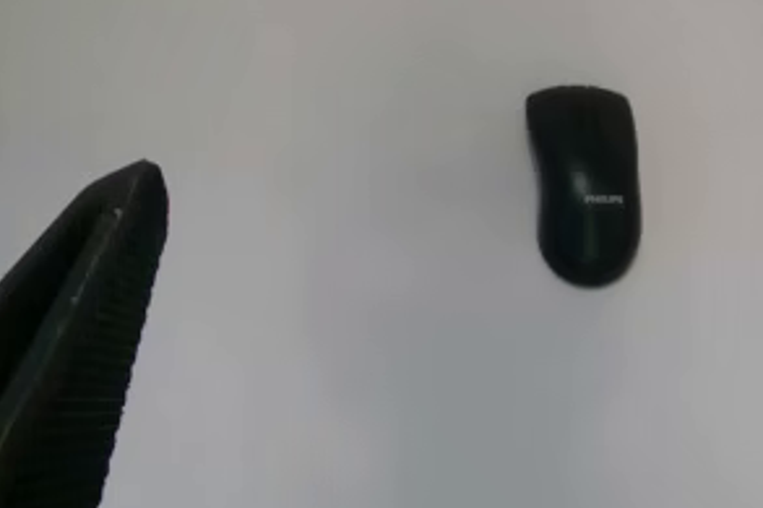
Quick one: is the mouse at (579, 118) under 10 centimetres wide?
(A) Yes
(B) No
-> A
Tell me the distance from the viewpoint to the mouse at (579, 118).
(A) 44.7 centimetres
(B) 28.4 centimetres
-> A
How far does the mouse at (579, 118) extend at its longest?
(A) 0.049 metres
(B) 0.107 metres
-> B
